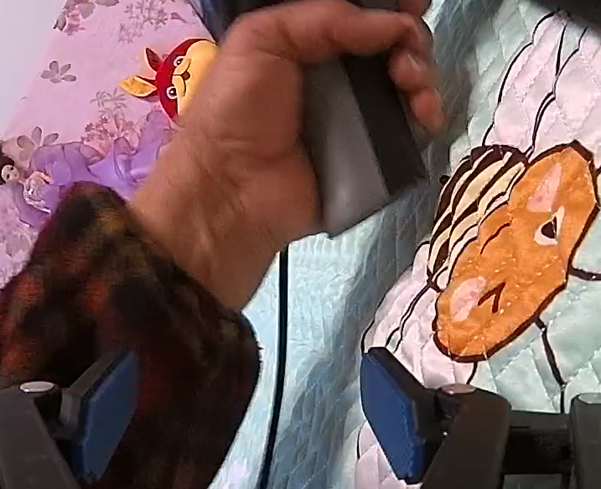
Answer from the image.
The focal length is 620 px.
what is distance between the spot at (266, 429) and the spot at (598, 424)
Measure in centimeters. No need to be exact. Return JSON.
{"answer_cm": 29}

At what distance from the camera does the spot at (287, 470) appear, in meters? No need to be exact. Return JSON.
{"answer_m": 0.28}

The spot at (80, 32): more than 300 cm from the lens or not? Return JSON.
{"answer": false}

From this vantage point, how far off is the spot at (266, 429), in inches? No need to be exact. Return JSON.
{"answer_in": 14}

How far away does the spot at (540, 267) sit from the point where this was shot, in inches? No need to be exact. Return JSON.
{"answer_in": 6}

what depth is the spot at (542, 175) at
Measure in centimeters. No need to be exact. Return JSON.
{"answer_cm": 16}

